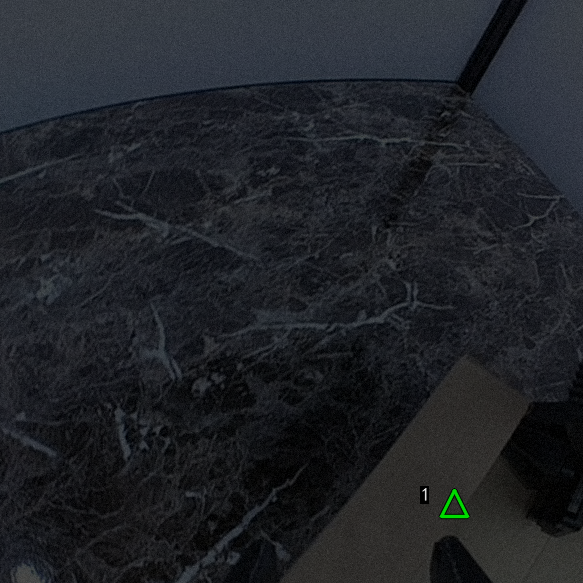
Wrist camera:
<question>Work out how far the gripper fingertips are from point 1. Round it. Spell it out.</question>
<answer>Fourteen centimetres</answer>
